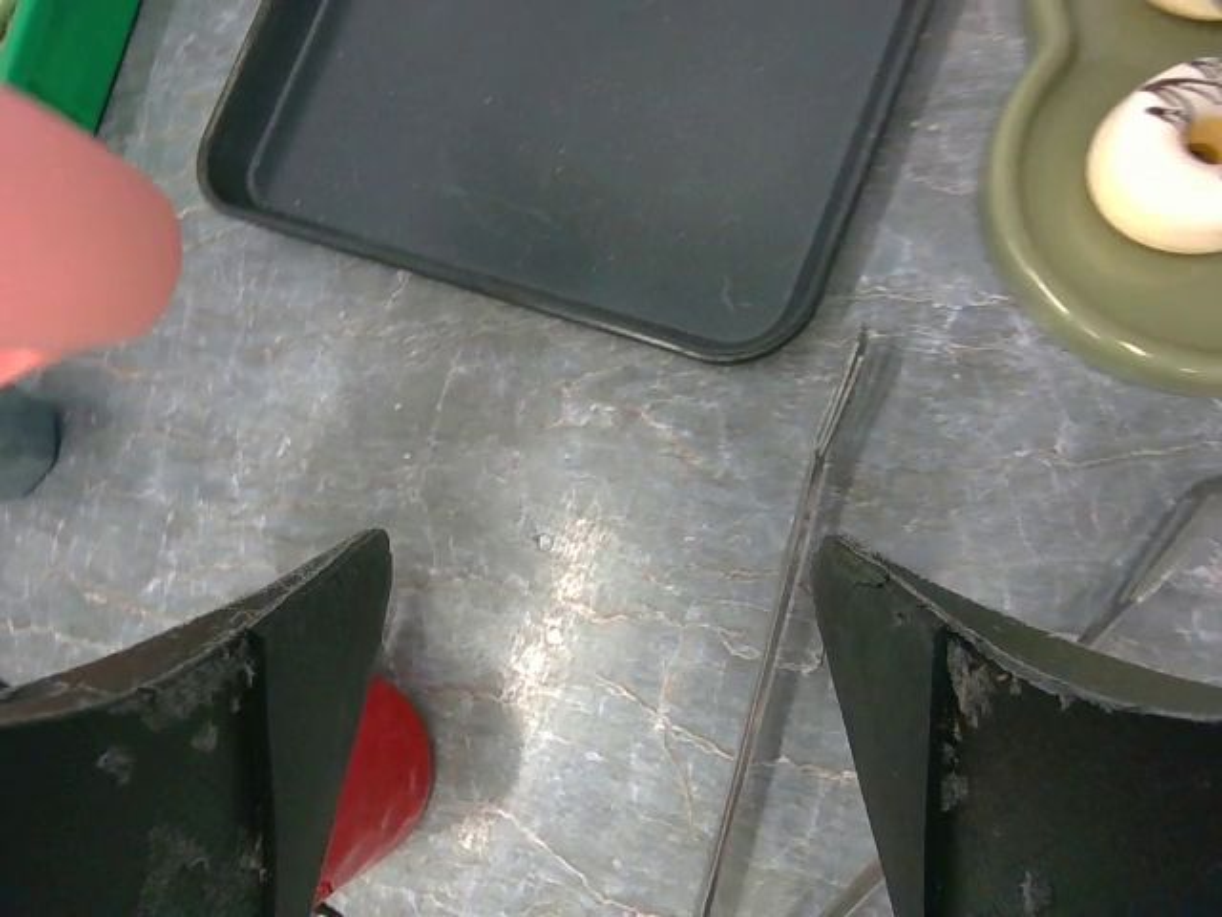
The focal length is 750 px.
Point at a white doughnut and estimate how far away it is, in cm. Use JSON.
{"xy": [1156, 190], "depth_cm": 25.9}
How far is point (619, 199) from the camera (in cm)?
35.0
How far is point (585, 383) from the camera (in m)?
0.339
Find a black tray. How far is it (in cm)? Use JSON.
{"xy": [631, 167], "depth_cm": 35.2}
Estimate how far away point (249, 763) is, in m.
0.092
